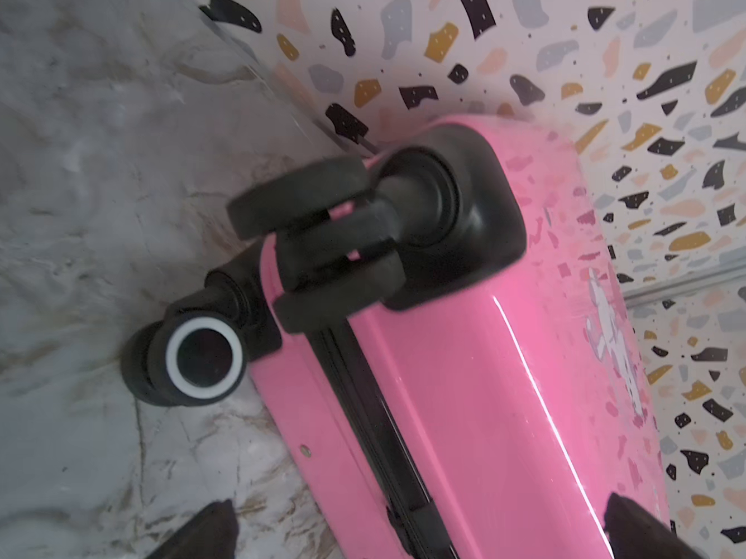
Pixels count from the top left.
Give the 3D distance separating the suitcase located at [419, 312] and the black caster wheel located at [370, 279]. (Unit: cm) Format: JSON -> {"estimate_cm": 6.1}
